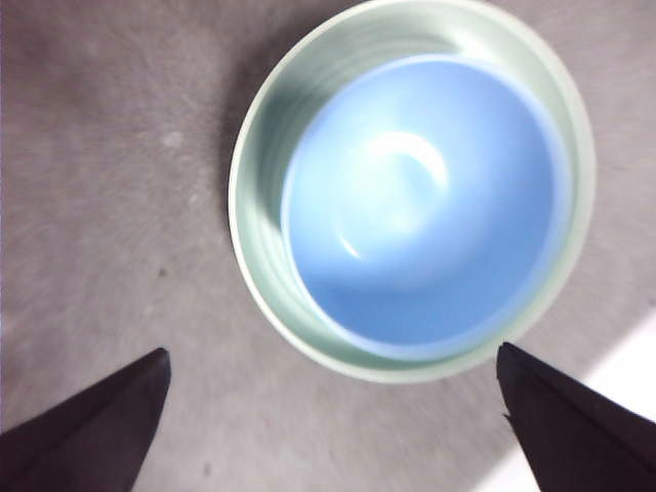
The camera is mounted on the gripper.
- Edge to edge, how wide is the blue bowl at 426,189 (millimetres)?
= 138
